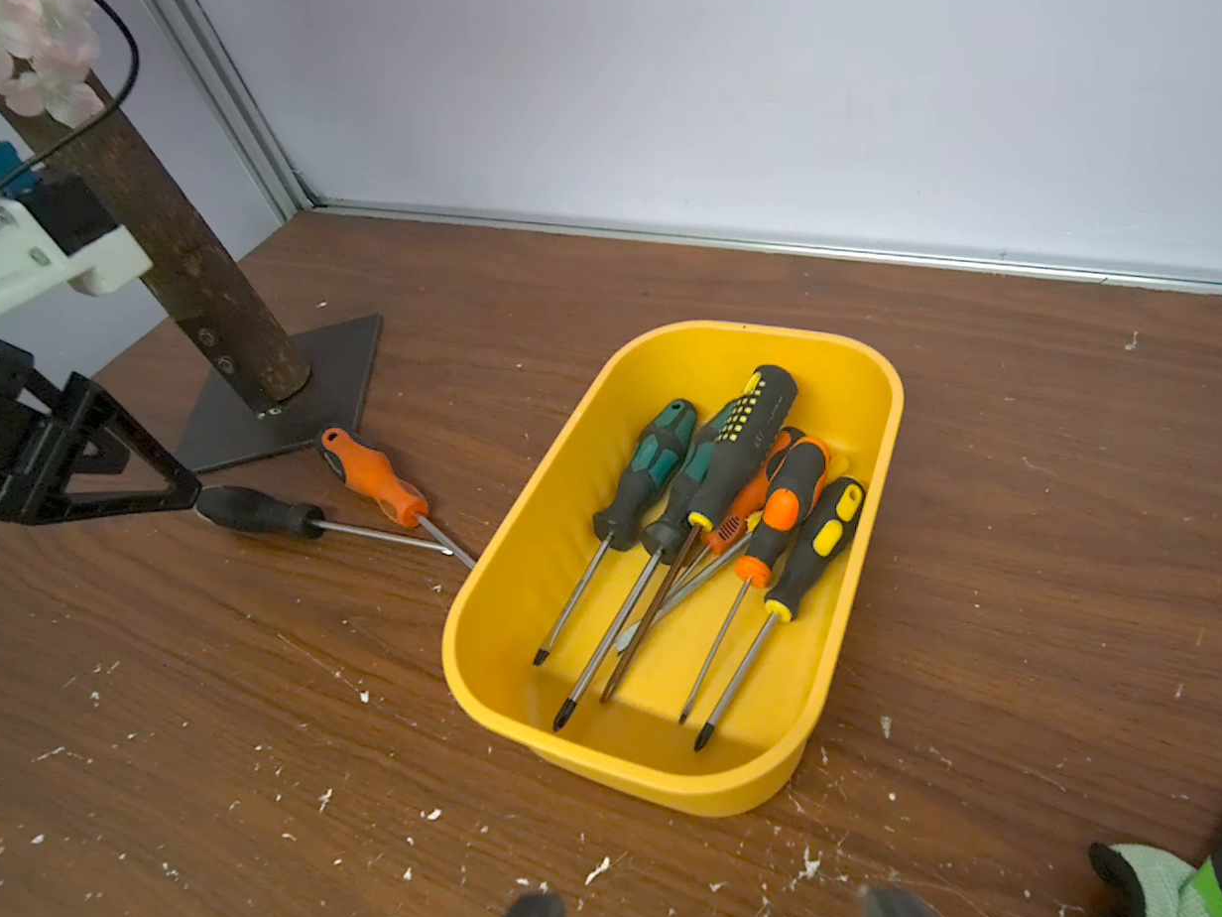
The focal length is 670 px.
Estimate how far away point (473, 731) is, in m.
0.339
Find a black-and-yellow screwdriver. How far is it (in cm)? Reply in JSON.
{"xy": [829, 529], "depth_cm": 34.6}
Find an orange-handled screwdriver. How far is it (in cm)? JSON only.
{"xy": [360, 466], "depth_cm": 44.0}
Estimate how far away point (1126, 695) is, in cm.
30.0
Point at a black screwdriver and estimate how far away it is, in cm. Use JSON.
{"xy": [665, 438], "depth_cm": 39.3}
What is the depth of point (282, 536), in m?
0.457
